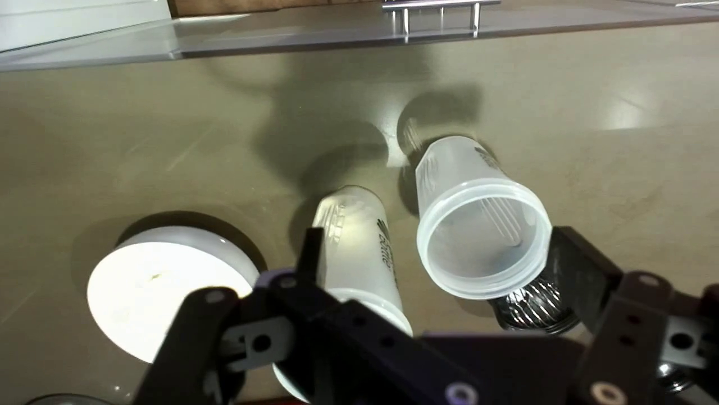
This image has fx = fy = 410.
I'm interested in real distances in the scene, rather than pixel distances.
The straight-line distance between the spot at pixel (613, 284) and the spot at pixel (30, 266) is 22 inches.
The distance separating the spot at pixel (164, 387) and the spot at pixel (319, 148) is roughly 13 inches.
The vector from the spot at pixel (249, 54) to the spot at pixel (641, 62) has a length of 13 inches.
In terms of distance to the camera, between the spot at pixel (30, 266) and the spot at pixel (249, 54) the larger belongs to the spot at pixel (30, 266).
